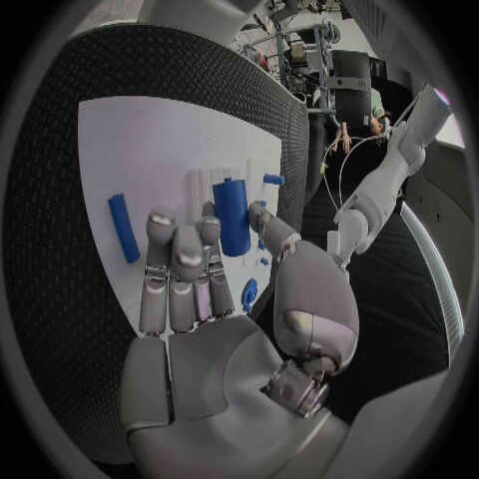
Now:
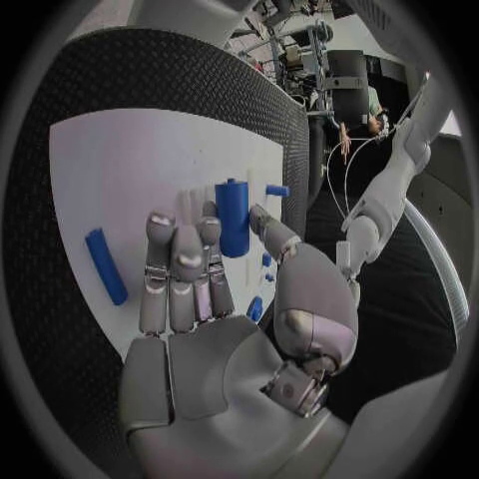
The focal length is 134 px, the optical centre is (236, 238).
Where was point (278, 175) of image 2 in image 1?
[276, 165]
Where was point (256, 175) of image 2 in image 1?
[256, 164]
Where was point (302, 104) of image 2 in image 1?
[303, 101]
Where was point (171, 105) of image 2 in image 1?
[184, 97]
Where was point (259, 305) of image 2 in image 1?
[254, 286]
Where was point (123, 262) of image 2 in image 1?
[136, 229]
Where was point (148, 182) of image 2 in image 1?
[162, 161]
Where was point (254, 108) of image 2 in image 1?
[256, 103]
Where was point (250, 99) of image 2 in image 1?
[253, 95]
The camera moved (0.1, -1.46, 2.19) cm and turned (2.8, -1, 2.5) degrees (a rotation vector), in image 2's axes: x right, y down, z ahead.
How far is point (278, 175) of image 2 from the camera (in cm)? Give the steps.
Same point in image 1: (276, 165)
Lens distortion: too large to triangulate
Depth by eye ~ 29.3 cm
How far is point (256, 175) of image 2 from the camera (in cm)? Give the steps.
Same point in image 1: (256, 164)
Lens distortion: too large to triangulate
Depth by eye ~ 21.8 cm
